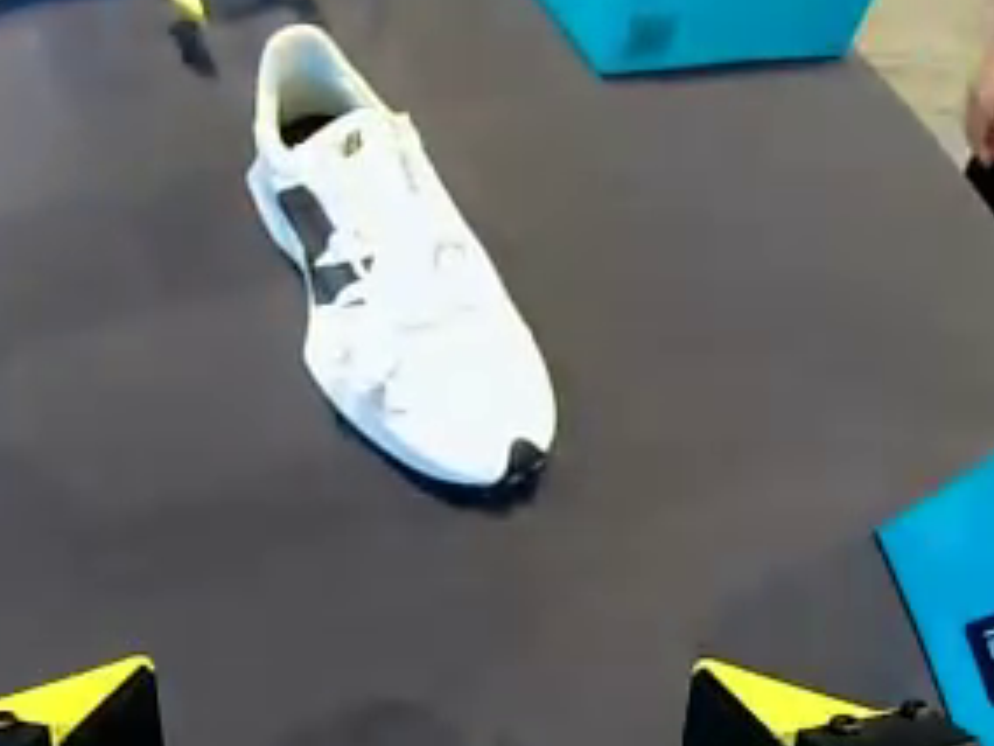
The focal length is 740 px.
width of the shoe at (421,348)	9.3 centimetres
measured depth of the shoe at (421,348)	35.9 centimetres
